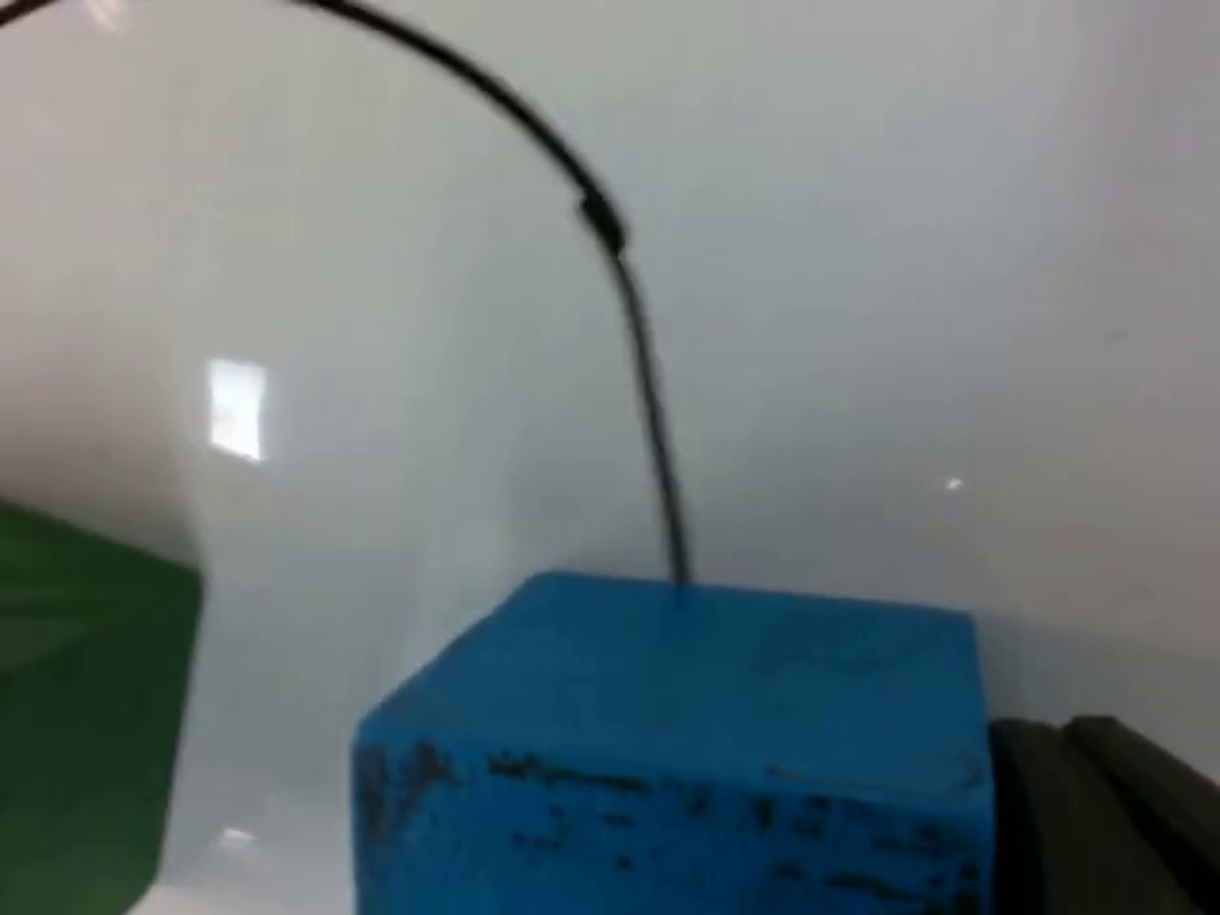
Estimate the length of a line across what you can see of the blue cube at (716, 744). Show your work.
Real size: about 5.3 cm
Edge pixels: (355, 744), (986, 744)
Size in pixels = 986 - 355 = 631 px
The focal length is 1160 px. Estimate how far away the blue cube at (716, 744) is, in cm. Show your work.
Distance = focal length * real size / size in pixels = 1160 * 5.3 / 631 = 9.7 cm
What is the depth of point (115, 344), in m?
0.154
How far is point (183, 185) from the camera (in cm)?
14.8
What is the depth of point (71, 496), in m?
0.160
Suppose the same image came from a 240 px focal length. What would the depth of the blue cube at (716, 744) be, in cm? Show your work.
Distance = focal length * real size / size in pixels = 240 * 5.3 / 631 = 2.0 cm
